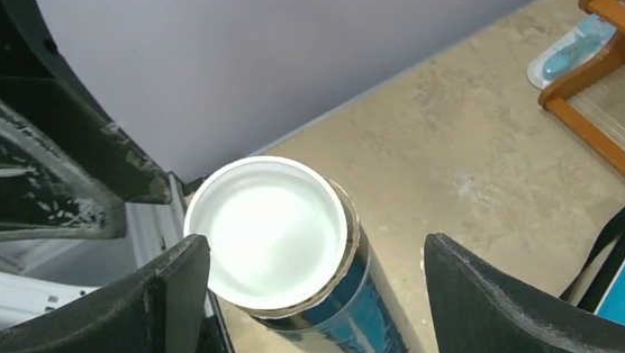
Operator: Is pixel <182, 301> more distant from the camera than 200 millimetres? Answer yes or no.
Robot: No
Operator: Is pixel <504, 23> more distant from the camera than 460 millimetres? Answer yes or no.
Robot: Yes
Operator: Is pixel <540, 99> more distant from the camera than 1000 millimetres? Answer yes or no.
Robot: No
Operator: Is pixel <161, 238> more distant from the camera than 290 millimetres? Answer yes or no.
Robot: Yes
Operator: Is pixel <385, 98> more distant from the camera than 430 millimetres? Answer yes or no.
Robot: Yes
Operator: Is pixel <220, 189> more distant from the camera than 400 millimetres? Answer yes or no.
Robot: No
